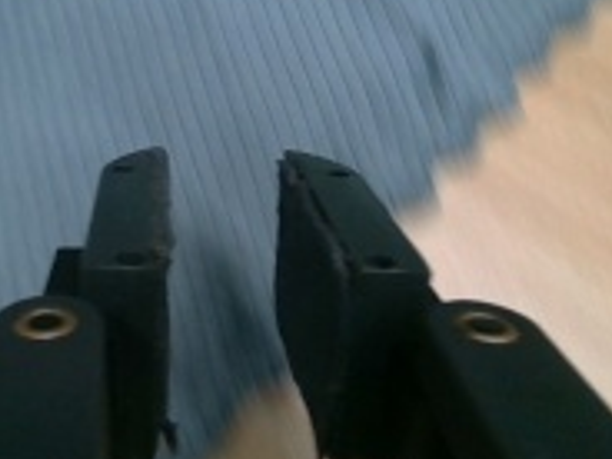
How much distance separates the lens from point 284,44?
14.0cm

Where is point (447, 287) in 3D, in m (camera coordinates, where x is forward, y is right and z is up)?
(0.130, 0.023, -0.010)

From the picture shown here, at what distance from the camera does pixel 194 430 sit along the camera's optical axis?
113 millimetres

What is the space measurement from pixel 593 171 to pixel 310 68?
0.180 ft

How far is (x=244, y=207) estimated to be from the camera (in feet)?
0.417

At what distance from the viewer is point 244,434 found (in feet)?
0.375

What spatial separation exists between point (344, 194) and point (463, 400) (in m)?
0.033

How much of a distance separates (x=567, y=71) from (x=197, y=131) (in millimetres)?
74

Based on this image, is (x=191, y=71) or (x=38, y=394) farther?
(x=191, y=71)

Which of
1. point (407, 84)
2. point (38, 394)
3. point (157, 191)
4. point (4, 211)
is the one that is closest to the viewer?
point (38, 394)

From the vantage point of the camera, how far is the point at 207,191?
0.416ft

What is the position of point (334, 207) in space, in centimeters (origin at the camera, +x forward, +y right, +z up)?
(8.9, 0.3, 0.3)

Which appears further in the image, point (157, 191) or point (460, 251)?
point (460, 251)

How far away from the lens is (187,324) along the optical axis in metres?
0.118

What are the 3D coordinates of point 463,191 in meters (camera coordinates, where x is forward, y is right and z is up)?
(0.137, 0.027, 0.007)

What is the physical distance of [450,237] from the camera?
0.133m

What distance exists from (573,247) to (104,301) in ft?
0.305

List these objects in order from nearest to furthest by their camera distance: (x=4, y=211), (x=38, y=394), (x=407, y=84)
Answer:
(x=38, y=394), (x=4, y=211), (x=407, y=84)

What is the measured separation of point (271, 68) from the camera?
0.138 meters

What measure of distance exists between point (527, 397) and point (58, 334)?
4.2 centimetres

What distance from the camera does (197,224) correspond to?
4.89 inches

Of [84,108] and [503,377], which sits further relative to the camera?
[84,108]

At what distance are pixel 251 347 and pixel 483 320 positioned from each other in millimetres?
51
